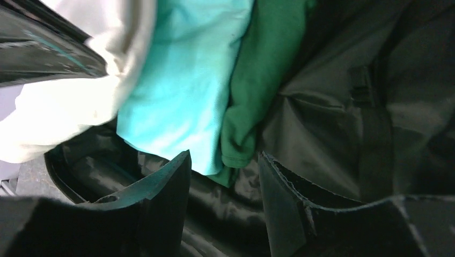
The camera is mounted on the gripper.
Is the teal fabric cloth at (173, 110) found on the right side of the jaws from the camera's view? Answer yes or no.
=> No
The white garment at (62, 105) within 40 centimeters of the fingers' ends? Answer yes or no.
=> Yes
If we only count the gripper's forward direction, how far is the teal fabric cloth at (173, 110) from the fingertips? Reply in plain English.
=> For the fingertips to be even with the teal fabric cloth at (173, 110), the arm must advance 3.7 inches.
